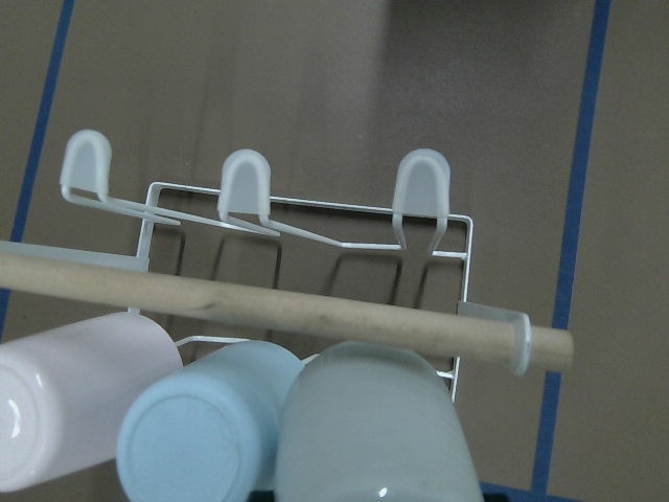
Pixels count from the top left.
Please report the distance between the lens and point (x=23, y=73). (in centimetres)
It's about 38.2 centimetres away.
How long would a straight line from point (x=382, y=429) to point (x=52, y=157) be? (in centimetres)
About 35.3 centimetres, straight-line.
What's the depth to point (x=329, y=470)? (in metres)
Somewhere near 0.125 metres.
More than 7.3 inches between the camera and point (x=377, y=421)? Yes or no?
No
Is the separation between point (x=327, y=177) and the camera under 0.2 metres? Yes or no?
No
